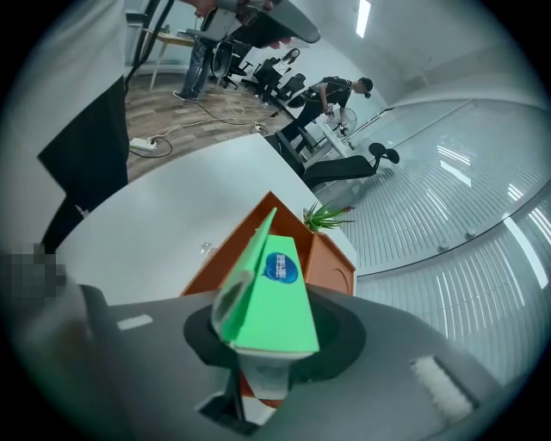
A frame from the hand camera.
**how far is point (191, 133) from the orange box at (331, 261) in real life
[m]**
1.707 meters

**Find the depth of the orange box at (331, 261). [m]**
0.221 meters

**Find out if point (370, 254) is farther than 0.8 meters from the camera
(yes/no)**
no

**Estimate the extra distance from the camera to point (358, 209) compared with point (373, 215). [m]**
0.134 meters

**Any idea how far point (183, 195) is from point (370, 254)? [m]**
0.624 meters

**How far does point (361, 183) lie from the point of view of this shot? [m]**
0.909 meters

